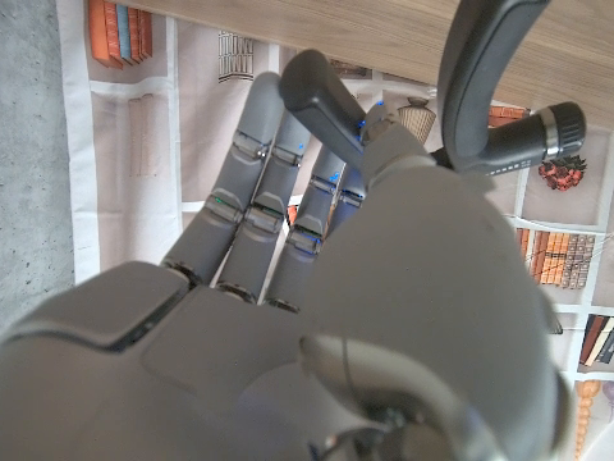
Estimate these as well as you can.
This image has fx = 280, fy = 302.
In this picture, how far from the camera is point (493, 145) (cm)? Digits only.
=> 11.8
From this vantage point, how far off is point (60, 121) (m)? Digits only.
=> 0.559
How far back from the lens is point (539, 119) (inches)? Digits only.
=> 4.7
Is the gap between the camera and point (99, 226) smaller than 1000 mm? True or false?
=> true
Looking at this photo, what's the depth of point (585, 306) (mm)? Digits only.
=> 604
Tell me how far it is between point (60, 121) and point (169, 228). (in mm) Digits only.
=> 294
